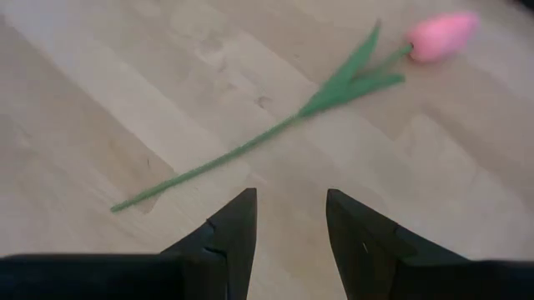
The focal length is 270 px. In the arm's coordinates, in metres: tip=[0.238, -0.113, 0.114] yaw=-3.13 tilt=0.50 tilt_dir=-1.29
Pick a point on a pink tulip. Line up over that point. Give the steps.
Pink tulip: at (438, 37)
Spot straight below the gripper: (300, 190)
Offset right in the image ≈ 0.111 m
Offset up in the image ≈ 0.122 m
Image right, in the arm's axes = (cos(yaw), sin(yaw)) = (cos(-3.13), sin(-3.13)) = (-1.000, -0.012)
Image up, in the arm's axes = (-sin(yaw), cos(yaw)) = (0.012, -1.000)
Move = offset right × image right + offset up × image up = 0.111 × (-1.000, -0.012) + 0.122 × (0.012, -1.000) = (-0.110, -0.123) m
Target = tip + move = (0.238, -0.113) + (-0.110, -0.123) = (0.128, -0.236) m
Length of the move = √((-0.110)² + (-0.123)²) = 0.165 m
Lined up before the move (within 0.02 m)? 0.165 ≥ 0.02, so no
